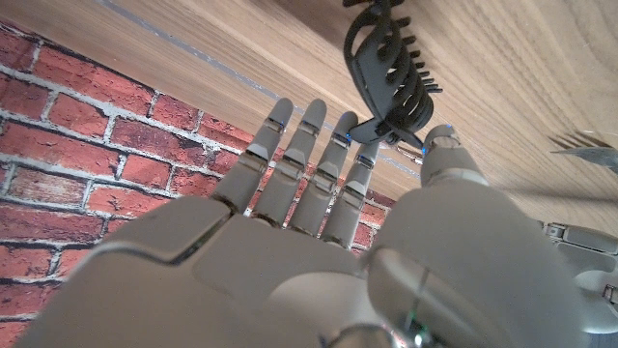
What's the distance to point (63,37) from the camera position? 359 mm
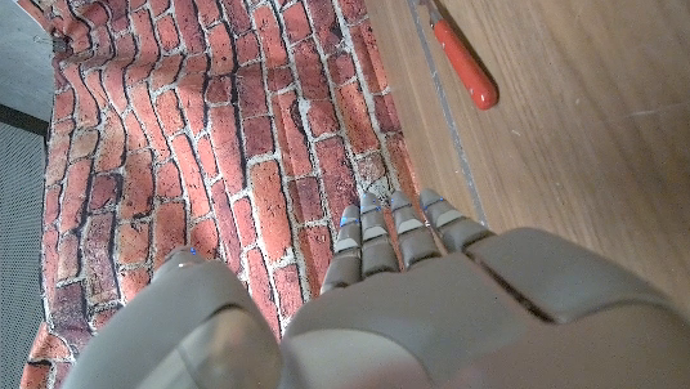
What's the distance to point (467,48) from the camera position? 231 mm
